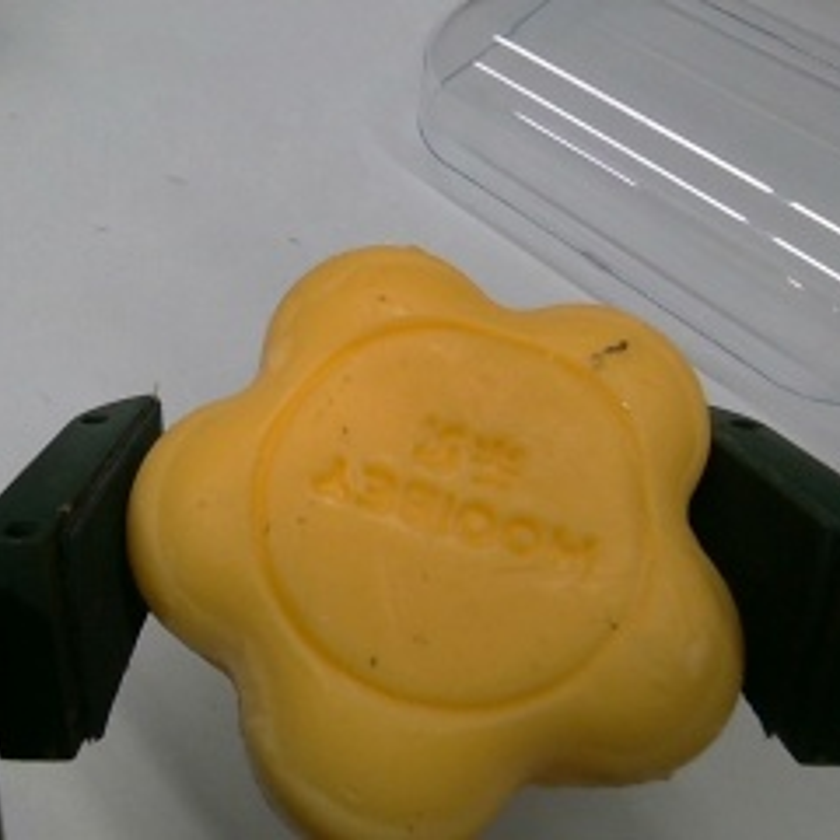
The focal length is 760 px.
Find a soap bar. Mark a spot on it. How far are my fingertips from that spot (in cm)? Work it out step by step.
Where the fingertips would meet: at (401, 464), depth: about 11.2 cm
Soap bar: at (442, 526), depth: about 6.1 cm
Ahead = object depth - fingertip depth = 6.1 - 11.2 = -5.1 cm
Right of the fingertips: about -0.1 cm
Down from the fingertips: about 0.2 cm
Straight-line distance = sqrt(ahead^2 + right^2 + down^2) = sqrt((-5.1)^2 + (-0.1)^2 + 0.2^2) = 5.1 cm
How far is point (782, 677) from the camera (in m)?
0.071
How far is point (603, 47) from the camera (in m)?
0.203
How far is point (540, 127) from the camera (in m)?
0.190
